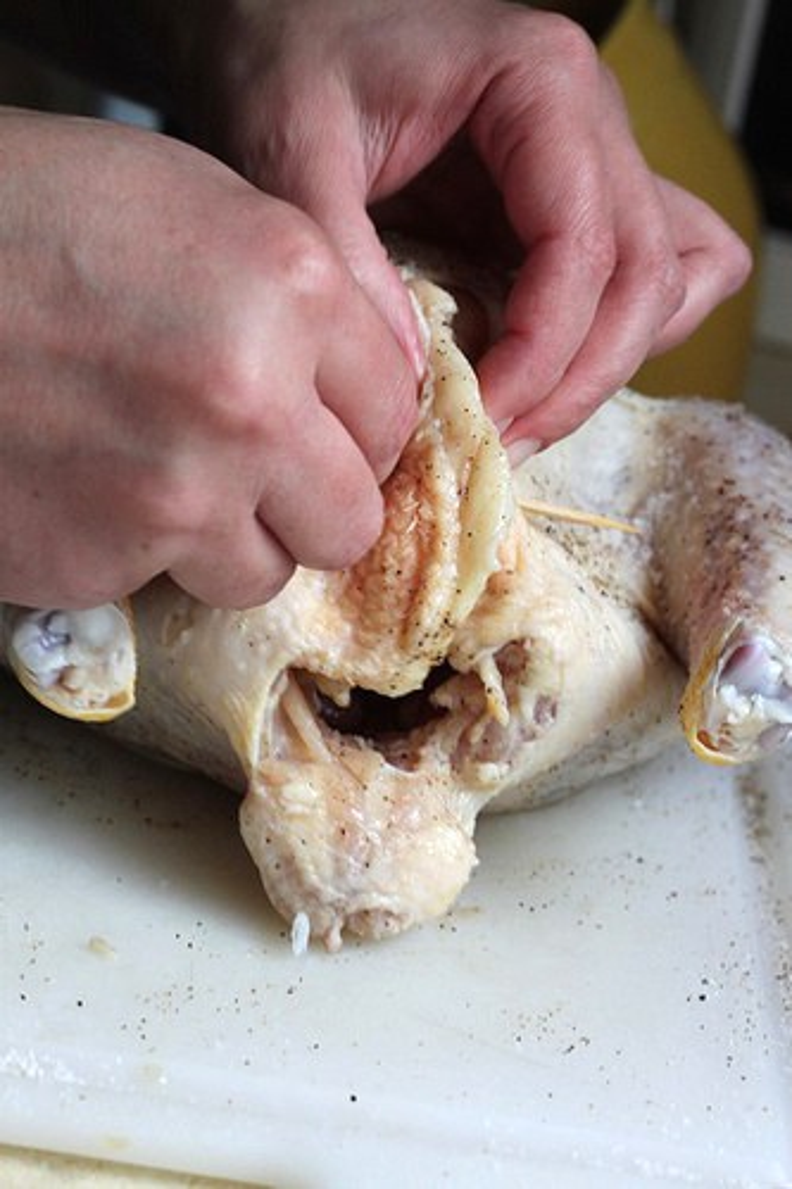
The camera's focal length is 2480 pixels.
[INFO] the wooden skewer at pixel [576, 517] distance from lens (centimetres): 57.7
